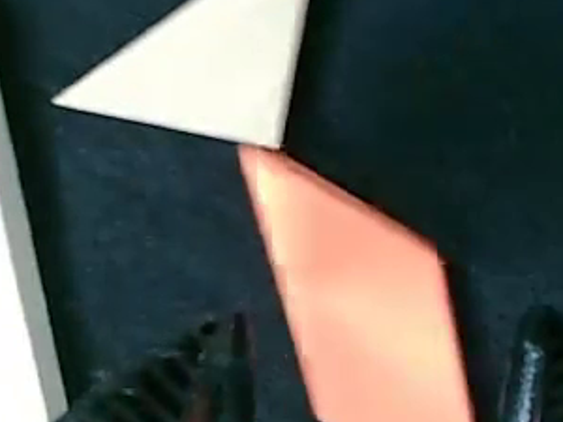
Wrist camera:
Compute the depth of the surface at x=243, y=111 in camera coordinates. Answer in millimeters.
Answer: 132 mm.
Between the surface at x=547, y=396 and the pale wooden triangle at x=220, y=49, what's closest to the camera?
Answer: The surface at x=547, y=396.
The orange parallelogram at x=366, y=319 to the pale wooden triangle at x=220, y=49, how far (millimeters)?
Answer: 51 mm.
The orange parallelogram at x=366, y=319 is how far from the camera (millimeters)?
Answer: 143 mm.
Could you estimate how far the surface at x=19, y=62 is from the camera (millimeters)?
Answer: 136 mm.
